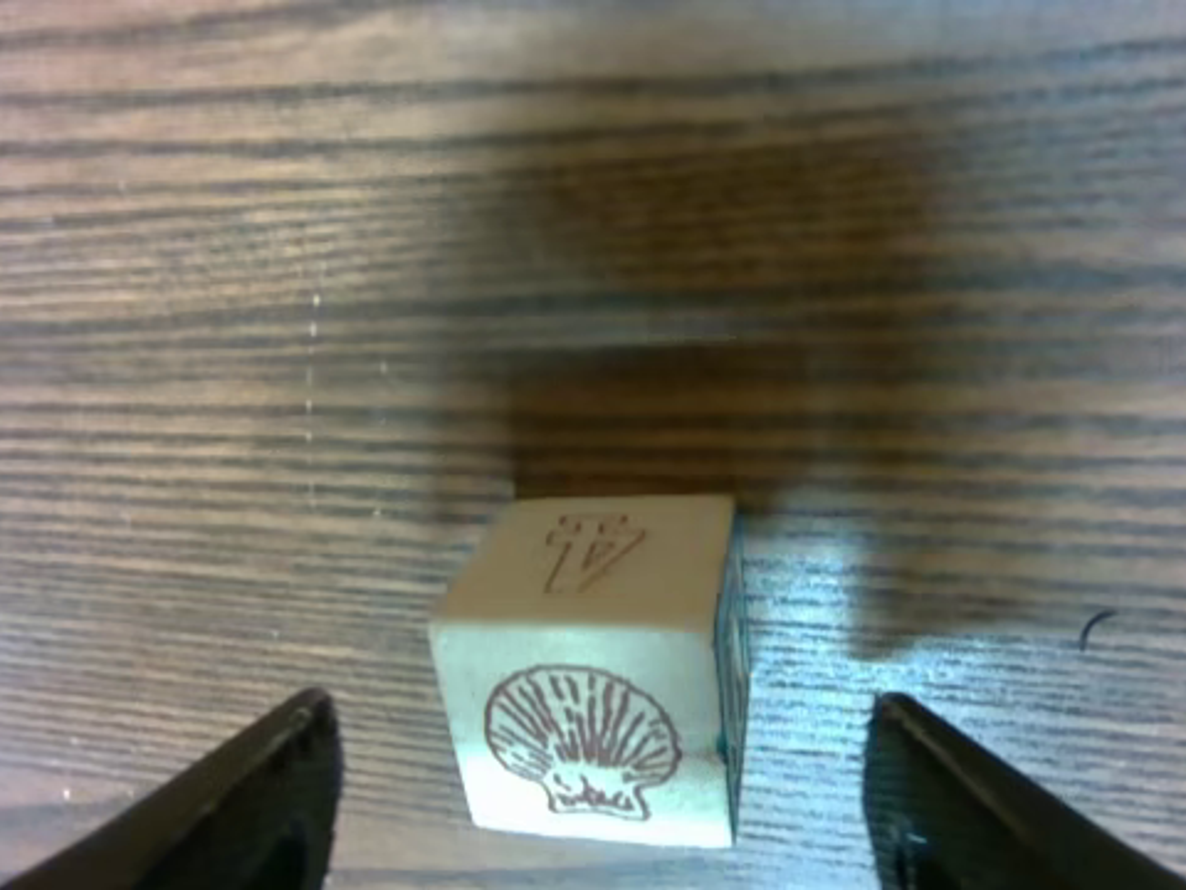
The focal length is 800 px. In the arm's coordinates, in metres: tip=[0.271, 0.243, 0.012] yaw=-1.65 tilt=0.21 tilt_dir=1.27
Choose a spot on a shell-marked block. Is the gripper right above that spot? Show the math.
Shell-marked block: pixel (586, 629)
Going straight down, the gripper lands at: (596, 735)
Error right in the picture ≈ 0.001 m
Error up in the picture ≈ 0.022 m
Picture right, in the arm's axes = (cos(yaw), sin(yaw)) = (cos(-1.65), sin(-1.65)) = (-0.079, -0.997)
Picture up, in the arm's axes = (-sin(yaw), cos(yaw)) = (0.997, -0.079)
Move = error right × picture right + error up × picture up = 0.001 × (-0.079, -0.997) + 0.022 × (0.997, -0.079) = (0.022, -0.003) m
Target = tip + move = (0.271, 0.243) + (0.022, -0.003) = (0.293, 0.240) m
Length of the move = √(0.022² + (-0.003)²) = 0.022 m
Lined up (within 0.02 m)? 0.022 ≥ 0.02, so no
